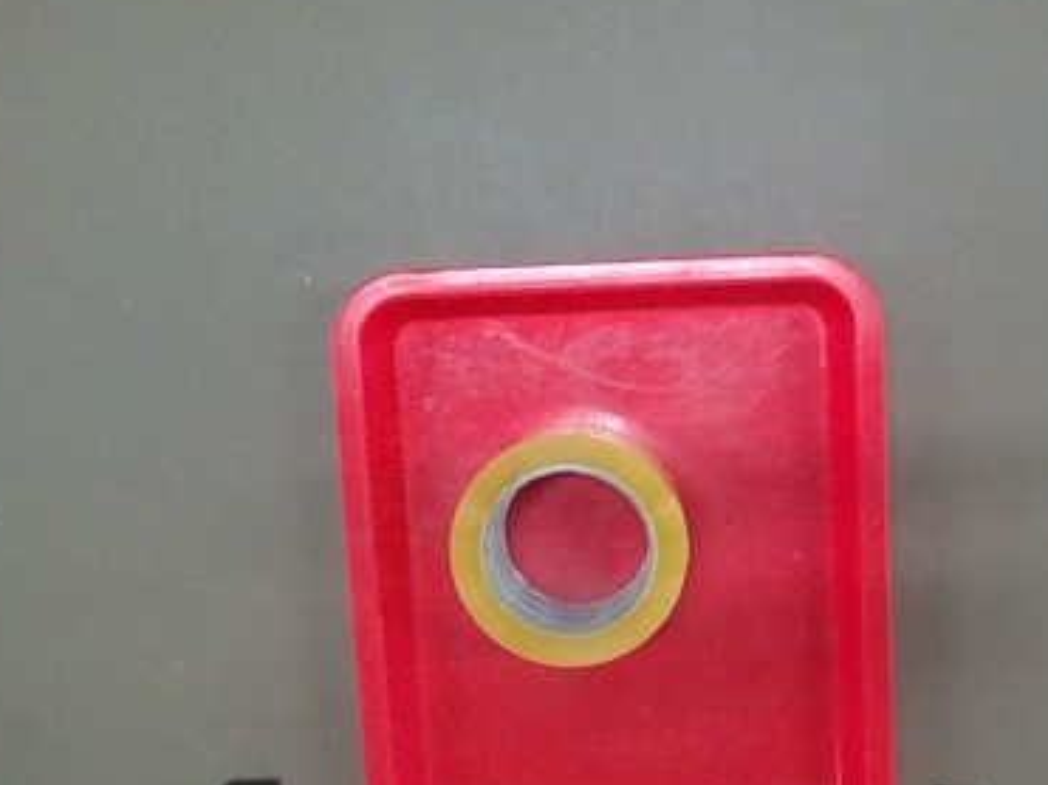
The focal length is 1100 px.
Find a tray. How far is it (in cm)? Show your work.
Location: (766, 724)
Edges: (351, 604), (891, 581)
Size in the image = sqrt((891 - 351)^2 + (604 - 581)^2) = 540 px
Real size ≈ 26.7 cm
Distance = focal length * real size / size in the image = 1100 * 26.7 / 540 = 54.4 cm
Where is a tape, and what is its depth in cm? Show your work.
Location: (475, 583)
Edges: (486, 633), (654, 465)
Size in the image = sqrt((654 - 486)^2 + (633 - 465)^2) = 238 px
Real size ≈ 11.3 cm
Distance = focal length * real size / size in the image = 1100 * 11.3 / 238 = 52.2 cm
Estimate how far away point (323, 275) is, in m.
0.549
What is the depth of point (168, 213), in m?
0.545
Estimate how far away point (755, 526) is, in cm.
56.5
